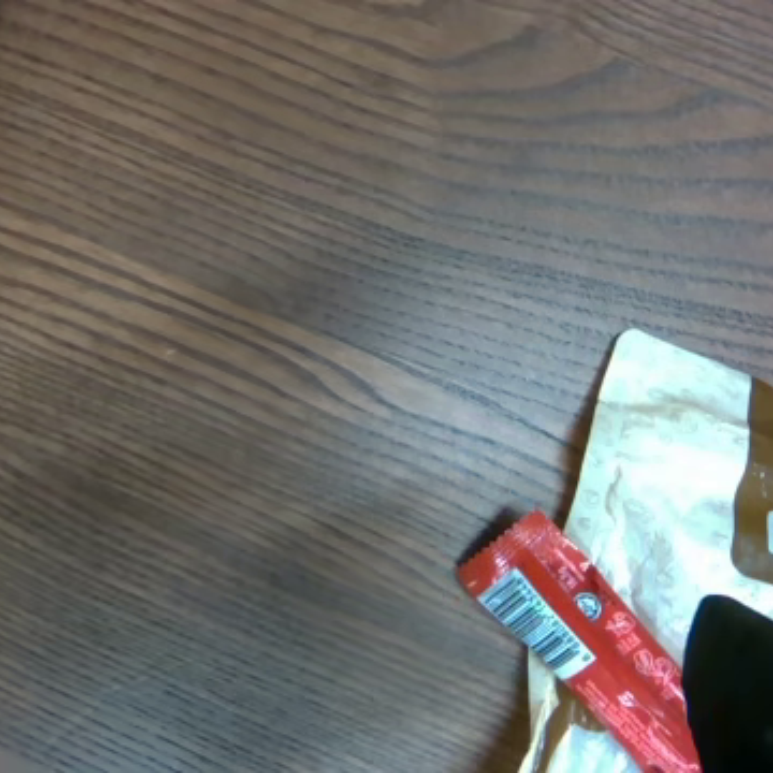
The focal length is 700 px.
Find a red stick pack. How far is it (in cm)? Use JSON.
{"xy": [531, 578], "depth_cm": 20.6}
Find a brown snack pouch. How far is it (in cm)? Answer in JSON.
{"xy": [765, 497], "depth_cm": 20.1}
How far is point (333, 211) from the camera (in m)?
0.227
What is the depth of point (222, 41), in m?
0.232
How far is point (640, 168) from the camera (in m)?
0.226
